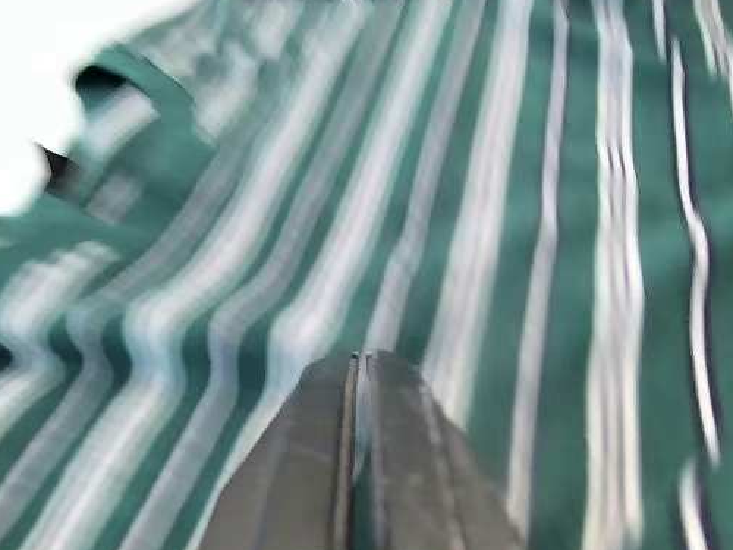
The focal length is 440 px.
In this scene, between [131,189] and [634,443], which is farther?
[131,189]

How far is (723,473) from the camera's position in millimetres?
100

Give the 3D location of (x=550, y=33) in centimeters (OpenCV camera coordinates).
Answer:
(7.5, -9.8, 19.6)

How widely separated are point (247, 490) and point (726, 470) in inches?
4.26

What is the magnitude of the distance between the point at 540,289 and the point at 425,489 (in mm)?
86

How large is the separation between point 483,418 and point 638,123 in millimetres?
124

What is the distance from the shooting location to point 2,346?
0.126 metres

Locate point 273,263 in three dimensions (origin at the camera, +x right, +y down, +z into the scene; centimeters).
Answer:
(-3.0, -0.4, 14.4)

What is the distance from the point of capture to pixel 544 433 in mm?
106

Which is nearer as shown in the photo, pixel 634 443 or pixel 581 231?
pixel 634 443

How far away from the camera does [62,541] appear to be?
98 mm

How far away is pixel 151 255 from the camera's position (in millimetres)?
148

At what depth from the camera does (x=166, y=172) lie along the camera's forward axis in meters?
0.172

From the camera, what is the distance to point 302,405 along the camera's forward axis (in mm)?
71

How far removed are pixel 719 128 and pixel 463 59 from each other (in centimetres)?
9.6

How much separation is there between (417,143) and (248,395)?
0.369ft

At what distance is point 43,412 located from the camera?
11.8cm

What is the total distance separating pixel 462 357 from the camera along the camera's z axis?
118mm

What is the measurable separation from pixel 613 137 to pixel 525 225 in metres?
0.052

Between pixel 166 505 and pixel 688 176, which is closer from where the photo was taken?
pixel 166 505

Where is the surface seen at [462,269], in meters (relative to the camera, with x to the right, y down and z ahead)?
(0.029, -0.001, 0.135)
